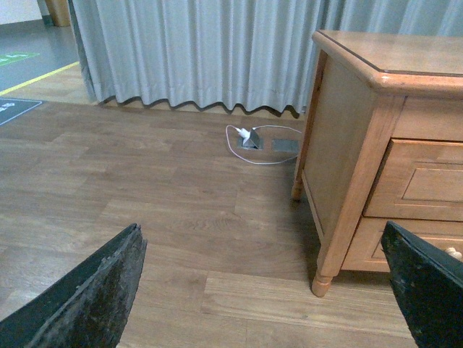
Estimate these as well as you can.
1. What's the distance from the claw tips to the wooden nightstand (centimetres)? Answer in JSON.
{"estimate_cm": 40.5}
